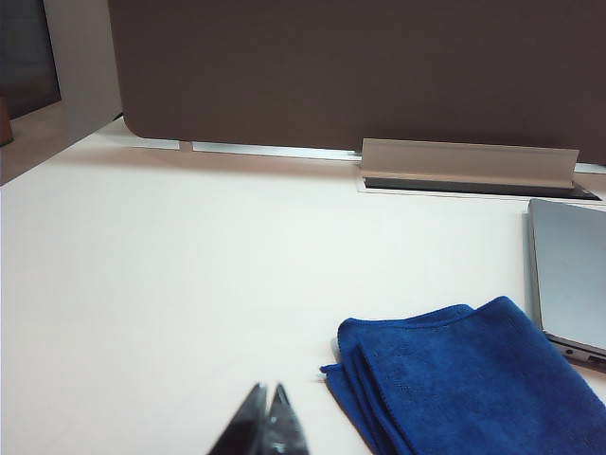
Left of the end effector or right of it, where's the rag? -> The answer is right.
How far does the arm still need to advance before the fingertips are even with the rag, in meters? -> About 0.153 metres along the axis.
